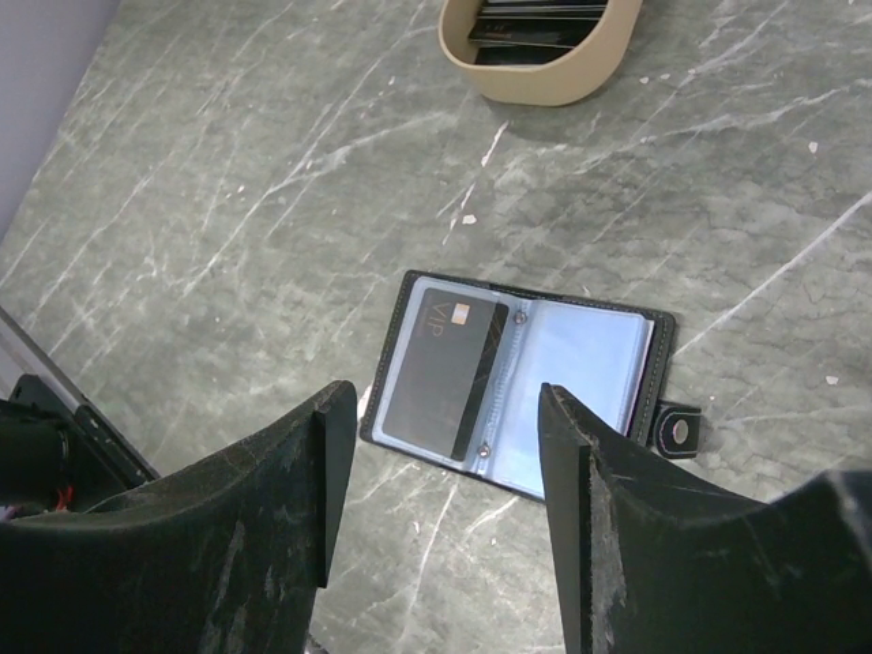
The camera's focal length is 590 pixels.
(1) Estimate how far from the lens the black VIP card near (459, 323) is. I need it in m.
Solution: 0.324 metres
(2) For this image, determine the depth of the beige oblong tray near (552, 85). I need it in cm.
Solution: 32.1 centimetres
